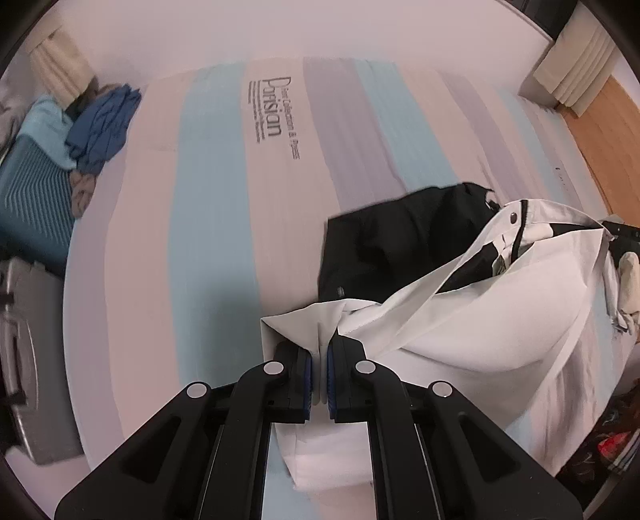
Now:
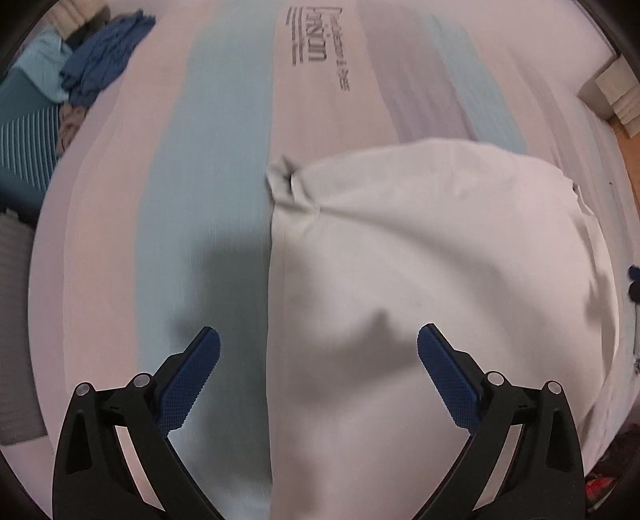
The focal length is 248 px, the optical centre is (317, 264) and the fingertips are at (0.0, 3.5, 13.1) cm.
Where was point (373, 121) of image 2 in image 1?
[318, 181]
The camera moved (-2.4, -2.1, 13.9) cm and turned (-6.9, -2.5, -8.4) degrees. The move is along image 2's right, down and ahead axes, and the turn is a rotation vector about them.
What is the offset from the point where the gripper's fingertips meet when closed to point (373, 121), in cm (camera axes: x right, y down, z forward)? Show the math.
In image 1: (318, 181)
Lens distortion: too large to triangulate
Estimated depth: about 25.3 cm
Right of the camera: about 6.7 cm
Down from the camera: about -17.0 cm
From the fingertips = (right, down, depth) - fingertips = (6.7, -17.0, 25.3) - (0.0, 3.5, 13.1) = (6.7, -20.5, 12.2) cm
Between the fingers? no
